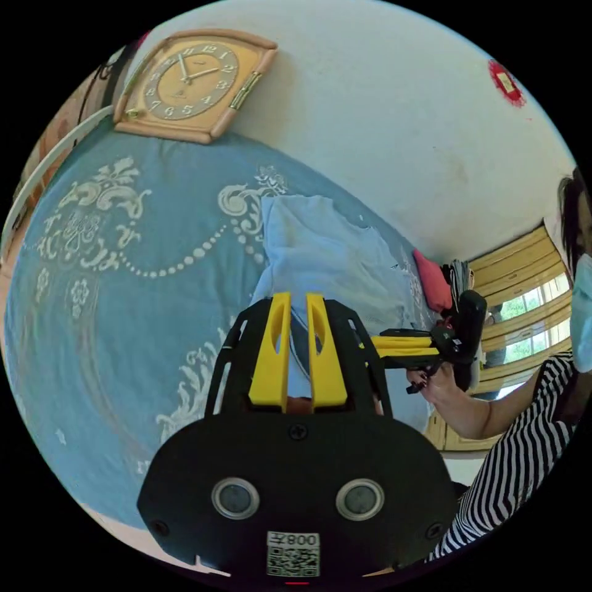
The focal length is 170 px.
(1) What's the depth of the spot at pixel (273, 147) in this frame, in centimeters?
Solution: Roughly 48.6 centimeters
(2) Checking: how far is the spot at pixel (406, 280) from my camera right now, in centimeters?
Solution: Roughly 73.6 centimeters
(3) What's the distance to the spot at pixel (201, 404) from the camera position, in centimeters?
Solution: Roughly 20.4 centimeters
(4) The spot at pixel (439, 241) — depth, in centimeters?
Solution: Roughly 102.9 centimeters
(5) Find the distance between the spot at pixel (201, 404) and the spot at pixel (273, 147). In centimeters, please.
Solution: Roughly 77.3 centimeters
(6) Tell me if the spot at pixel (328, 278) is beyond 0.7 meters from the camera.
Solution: Nope
